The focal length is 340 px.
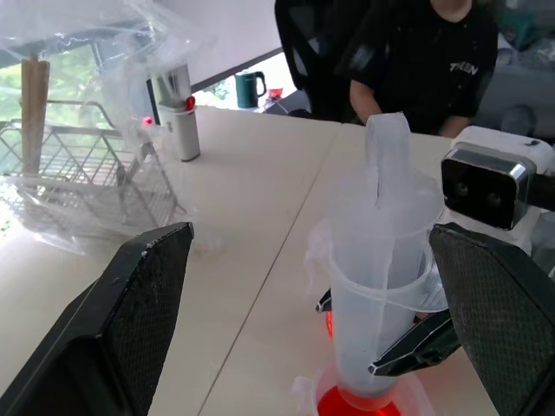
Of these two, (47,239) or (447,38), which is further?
(447,38)

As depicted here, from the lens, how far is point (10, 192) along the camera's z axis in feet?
1.208

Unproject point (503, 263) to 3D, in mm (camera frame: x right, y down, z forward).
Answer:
(46, 11, 70)

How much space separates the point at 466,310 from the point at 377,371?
7.6cm

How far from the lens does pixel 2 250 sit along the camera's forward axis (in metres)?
0.437

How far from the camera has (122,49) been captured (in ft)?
1.086

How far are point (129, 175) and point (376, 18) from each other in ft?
2.800

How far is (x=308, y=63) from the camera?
3.851 feet

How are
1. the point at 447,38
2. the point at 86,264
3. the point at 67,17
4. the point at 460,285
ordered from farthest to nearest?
the point at 447,38 → the point at 86,264 → the point at 67,17 → the point at 460,285

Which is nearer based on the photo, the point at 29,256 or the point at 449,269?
the point at 449,269

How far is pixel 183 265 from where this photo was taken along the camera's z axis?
0.091 metres

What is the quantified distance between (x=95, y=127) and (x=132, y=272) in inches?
13.06

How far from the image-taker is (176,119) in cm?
58.9

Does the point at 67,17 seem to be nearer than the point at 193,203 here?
Yes

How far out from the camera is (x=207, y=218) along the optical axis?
498 mm

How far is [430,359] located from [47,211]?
0.403 meters

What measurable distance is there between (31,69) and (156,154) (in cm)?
14.2

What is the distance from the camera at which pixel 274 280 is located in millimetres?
409

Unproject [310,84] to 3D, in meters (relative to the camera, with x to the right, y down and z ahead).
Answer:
(0.111, -0.443, 1.199)

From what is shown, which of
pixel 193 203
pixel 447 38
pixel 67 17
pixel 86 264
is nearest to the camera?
pixel 67 17

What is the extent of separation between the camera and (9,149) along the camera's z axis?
340mm

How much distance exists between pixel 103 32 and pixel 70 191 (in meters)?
0.160

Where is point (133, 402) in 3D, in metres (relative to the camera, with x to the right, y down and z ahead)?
(-0.027, 0.036, 0.063)
